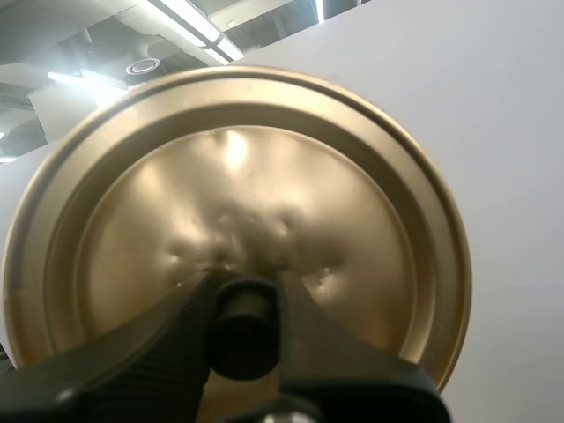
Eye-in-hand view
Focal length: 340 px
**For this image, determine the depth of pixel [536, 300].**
302 mm

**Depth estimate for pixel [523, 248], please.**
305 mm

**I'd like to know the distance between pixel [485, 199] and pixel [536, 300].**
101 mm

